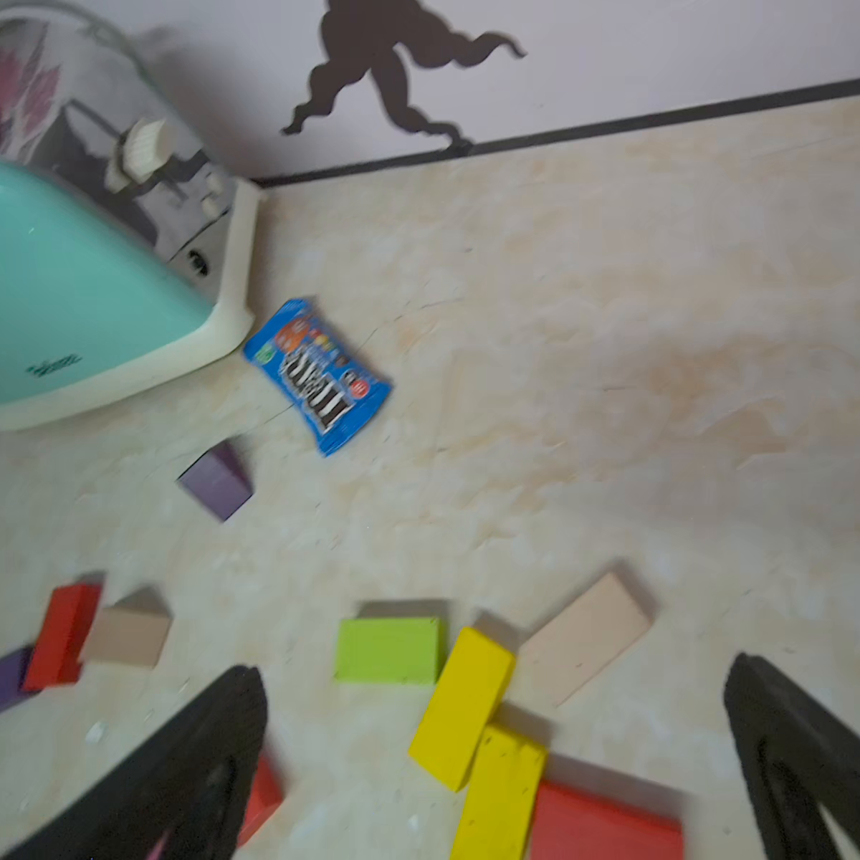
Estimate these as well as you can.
If we only count the gripper's forward direction, how far is the speckled yellow block seen at 474,679 from the fingertips?
1. 97 millimetres
2. 196 millimetres
Answer: 1. 97 millimetres
Is the closest approach of the TCP's axis to the speckled yellow block seen at 474,679 within 50 millimetres?
1. Yes
2. No
Answer: 2. No
So is the long red block seen at 54,667 left of the fingers, or right of them?
1. left
2. right
Answer: 1. left
how far forward must the claw go to be level with the long red block seen at 54,667
1. 74 millimetres
2. 104 millimetres
3. 52 millimetres
4. 148 millimetres
Answer: 4. 148 millimetres
In which direction and by how much should the end effector translate sideways to align with the on-edge red block seen at 264,801?
1. 119 millimetres to the left
2. 119 millimetres to the right
Answer: 1. 119 millimetres to the left
I need to line up with the tan block seen at 603,619. How far sideways?
1. 52 millimetres to the right
2. 52 millimetres to the left
Answer: 1. 52 millimetres to the right
53 millimetres forward along the gripper axis — would that still leave it short of the tan block seen at 603,619?
1. Yes
2. No
Answer: 1. Yes
From the gripper's perspective, how far above or below its aim is the on-edge red block seen at 264,801?
1. 190 millimetres down
2. 190 millimetres up
Answer: 1. 190 millimetres down
